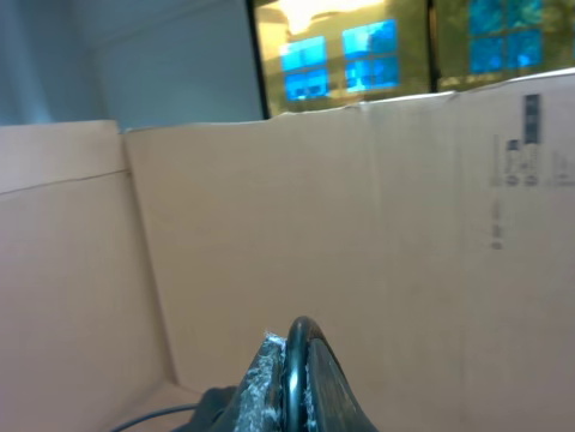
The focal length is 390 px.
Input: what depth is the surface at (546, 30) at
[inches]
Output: 96.3 inches or so.
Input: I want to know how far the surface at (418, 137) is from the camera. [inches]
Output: Roughly 24.2 inches from the viewpoint.
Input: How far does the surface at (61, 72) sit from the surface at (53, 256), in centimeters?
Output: Somewhere around 376.1 centimeters.
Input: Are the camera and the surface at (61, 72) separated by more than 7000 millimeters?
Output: No
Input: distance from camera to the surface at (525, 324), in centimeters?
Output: Around 58.8 centimeters.
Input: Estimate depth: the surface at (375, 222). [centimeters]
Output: Approximately 69.2 centimeters.
